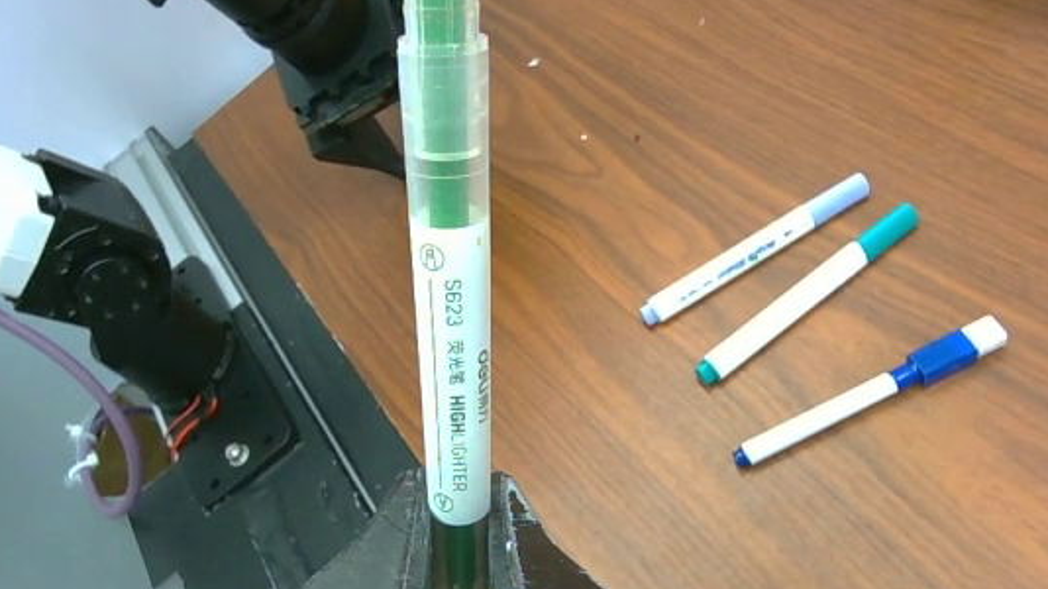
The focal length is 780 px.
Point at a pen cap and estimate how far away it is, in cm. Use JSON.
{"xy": [899, 220], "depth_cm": 34.7}
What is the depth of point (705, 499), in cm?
33.6
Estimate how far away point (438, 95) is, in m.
0.086
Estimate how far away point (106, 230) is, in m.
0.378
